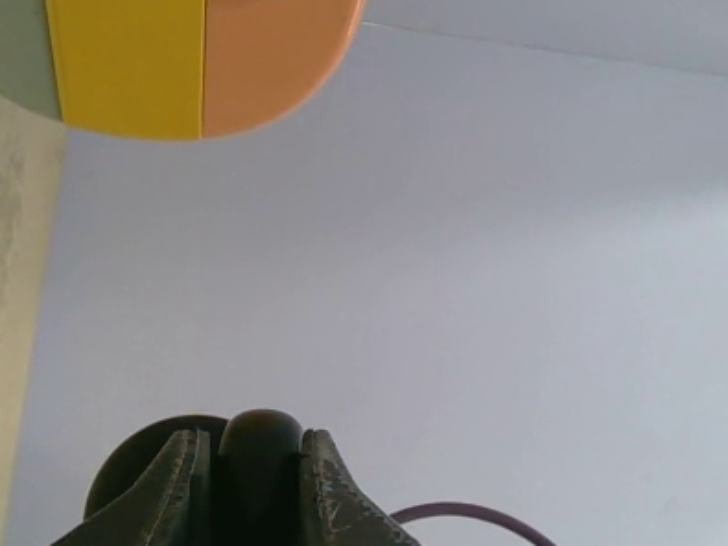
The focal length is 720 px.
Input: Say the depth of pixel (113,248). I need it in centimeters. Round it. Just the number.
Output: 75
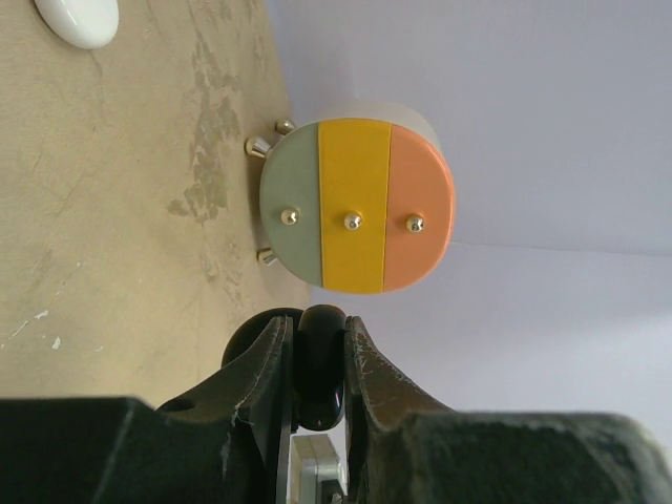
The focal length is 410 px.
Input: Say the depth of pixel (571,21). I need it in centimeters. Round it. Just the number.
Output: 52
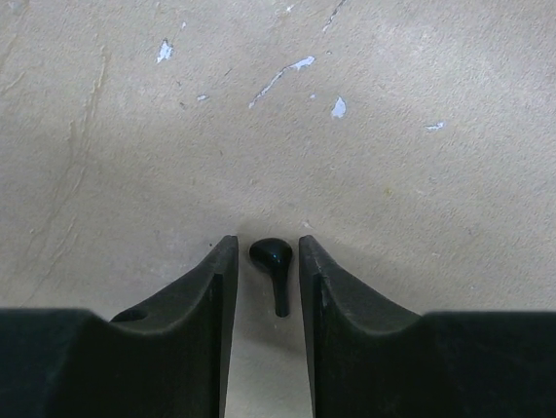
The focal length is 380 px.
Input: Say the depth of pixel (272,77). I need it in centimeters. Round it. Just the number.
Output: 15
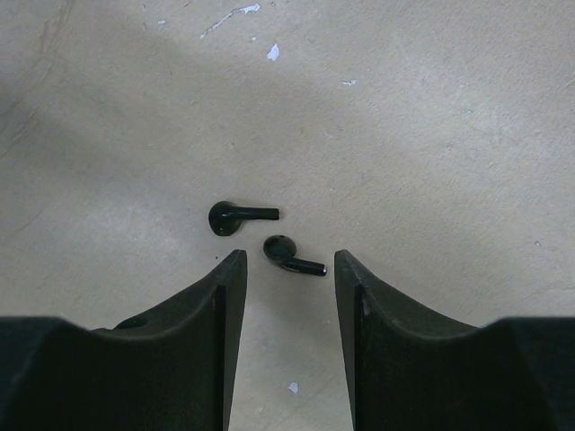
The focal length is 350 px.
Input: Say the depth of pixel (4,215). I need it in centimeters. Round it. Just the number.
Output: 18
